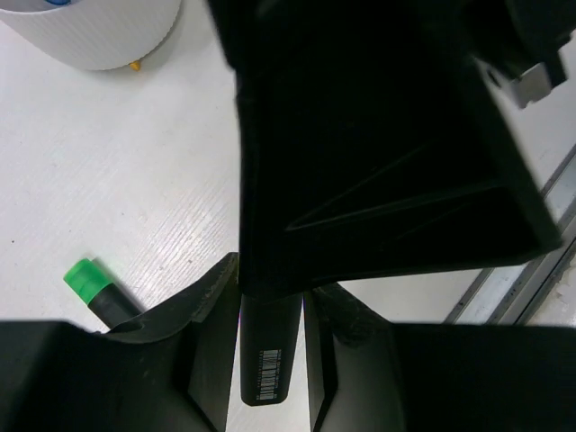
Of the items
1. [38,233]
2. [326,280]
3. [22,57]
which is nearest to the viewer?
[326,280]

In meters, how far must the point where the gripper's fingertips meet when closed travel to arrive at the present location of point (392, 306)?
0.173

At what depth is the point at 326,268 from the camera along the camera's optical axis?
0.091 metres

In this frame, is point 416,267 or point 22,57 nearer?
point 416,267

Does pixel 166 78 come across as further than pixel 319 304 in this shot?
Yes

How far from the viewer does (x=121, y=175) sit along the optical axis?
31.1 centimetres

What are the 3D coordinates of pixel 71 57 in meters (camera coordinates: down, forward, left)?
(-0.131, 0.276, 0.170)

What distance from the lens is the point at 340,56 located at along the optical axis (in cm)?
6.1

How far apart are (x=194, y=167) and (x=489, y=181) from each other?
0.888 feet

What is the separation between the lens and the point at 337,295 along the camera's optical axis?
97 millimetres

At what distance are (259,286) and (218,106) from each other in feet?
0.826

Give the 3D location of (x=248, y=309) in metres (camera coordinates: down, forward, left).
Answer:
(0.034, 0.136, 0.014)

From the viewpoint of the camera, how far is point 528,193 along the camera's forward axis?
2.56 inches

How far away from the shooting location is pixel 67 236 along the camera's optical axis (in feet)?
1.010

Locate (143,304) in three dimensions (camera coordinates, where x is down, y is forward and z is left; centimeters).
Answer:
(7.0, 29.7, 12.0)

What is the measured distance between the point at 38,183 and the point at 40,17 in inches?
5.68

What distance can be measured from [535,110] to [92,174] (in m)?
0.391

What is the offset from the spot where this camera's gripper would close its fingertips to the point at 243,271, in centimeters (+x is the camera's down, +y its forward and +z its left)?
(-0.3, -5.2, 0.6)

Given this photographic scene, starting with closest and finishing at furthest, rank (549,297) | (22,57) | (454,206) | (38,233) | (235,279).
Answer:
(454,206)
(235,279)
(549,297)
(38,233)
(22,57)

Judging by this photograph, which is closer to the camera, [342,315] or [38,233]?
[342,315]

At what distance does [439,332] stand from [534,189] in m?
0.047

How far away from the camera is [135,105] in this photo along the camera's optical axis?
1.044ft

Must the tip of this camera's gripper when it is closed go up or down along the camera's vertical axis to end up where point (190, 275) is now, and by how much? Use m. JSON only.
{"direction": "down", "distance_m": 0.029}

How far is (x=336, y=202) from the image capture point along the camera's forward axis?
0.253ft

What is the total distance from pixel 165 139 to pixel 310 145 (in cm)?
27.2

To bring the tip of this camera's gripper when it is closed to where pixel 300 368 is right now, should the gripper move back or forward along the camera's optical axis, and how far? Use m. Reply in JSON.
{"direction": "forward", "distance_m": 0.135}

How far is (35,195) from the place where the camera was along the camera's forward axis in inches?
12.36
